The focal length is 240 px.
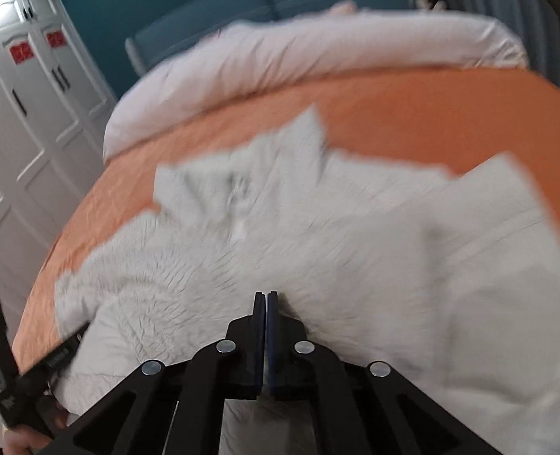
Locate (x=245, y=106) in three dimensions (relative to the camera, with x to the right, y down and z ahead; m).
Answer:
(-0.086, -0.318, 0.575)

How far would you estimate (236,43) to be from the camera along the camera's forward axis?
519mm

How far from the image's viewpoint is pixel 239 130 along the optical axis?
1.513 feet

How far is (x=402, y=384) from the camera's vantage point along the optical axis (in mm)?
58

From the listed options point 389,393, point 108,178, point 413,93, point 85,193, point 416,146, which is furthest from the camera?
point 85,193

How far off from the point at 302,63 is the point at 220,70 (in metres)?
0.219

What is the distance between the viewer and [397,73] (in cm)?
46.2

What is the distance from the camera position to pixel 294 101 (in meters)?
0.484

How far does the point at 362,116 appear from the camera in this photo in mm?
348

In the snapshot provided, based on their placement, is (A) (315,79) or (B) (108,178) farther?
(B) (108,178)

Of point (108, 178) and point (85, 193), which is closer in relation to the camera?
point (108, 178)

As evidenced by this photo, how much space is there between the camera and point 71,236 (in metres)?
0.464

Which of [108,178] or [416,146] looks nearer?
[416,146]

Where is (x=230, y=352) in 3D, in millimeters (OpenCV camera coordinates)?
(-17, 43, 75)

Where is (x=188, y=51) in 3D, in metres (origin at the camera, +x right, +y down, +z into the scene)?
(-0.283, -0.573, 0.587)

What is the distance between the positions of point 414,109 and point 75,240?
767mm

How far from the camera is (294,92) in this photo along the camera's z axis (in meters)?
0.527

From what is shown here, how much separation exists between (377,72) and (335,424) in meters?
0.663

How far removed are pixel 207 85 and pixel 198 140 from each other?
20.4 centimetres

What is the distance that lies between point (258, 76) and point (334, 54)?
20.6 cm

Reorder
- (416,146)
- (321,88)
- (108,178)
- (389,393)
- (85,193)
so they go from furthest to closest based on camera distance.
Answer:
(85,193), (108,178), (321,88), (416,146), (389,393)

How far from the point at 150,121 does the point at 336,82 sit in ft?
1.870

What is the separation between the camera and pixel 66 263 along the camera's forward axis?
379mm
